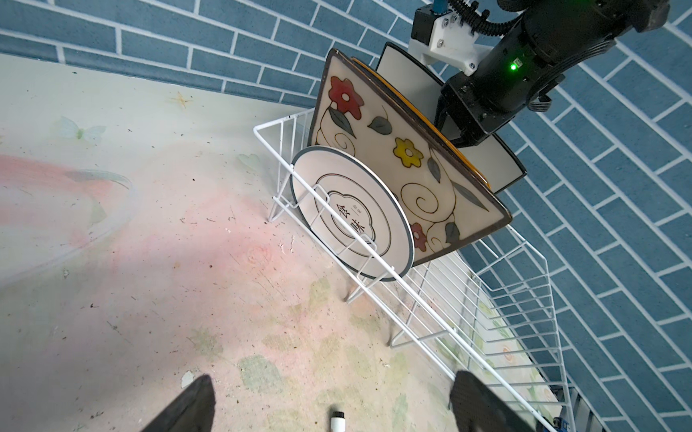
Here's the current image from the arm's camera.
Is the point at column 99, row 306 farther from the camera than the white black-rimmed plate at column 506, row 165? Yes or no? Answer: no
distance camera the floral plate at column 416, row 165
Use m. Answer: It's 0.274m away.
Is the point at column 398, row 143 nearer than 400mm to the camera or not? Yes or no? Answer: yes
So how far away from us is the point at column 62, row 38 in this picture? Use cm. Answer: Approximately 34.0cm.
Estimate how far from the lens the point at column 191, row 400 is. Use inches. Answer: About 2.9in.
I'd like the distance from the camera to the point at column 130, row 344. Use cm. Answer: Approximately 21.8cm.
